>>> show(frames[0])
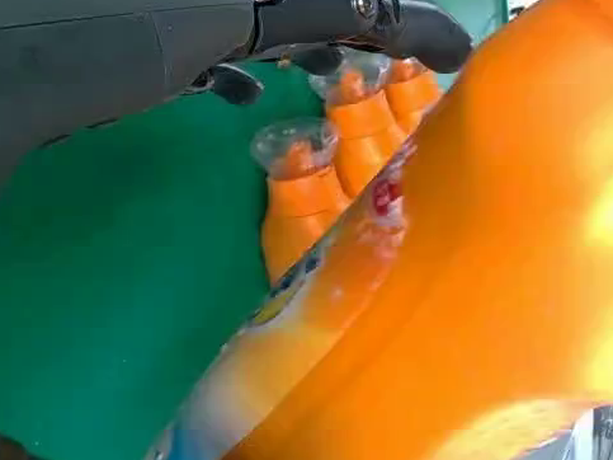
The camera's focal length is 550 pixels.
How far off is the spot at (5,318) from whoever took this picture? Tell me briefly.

Looks like 10.9 inches.

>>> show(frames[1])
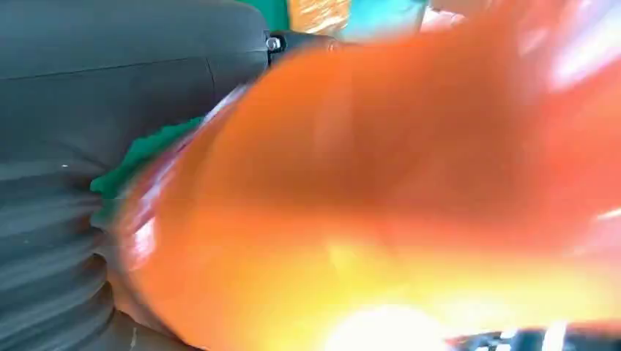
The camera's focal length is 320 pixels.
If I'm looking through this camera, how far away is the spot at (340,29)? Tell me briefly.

Somewhere near 17.0 inches.

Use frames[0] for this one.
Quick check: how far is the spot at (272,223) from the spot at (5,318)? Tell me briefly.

I'd say 6.6 inches.

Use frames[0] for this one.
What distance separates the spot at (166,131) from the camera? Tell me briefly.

Somewhere near 12.9 inches.

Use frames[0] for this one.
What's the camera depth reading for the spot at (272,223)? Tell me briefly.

The spot at (272,223) sits about 14.9 inches away.

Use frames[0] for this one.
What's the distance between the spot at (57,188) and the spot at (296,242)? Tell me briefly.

Estimated: 5.9 inches.

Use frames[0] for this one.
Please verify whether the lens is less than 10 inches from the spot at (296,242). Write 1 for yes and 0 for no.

0

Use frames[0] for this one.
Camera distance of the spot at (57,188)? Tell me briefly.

11.2 inches.

